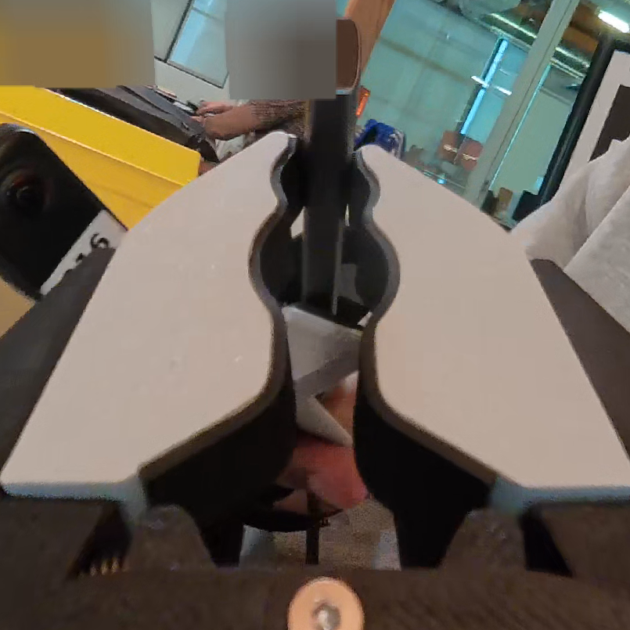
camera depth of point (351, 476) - 19 cm
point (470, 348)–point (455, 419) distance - 1 cm
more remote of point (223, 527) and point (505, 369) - Point (223, 527)
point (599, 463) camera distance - 7 cm
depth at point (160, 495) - 7 cm
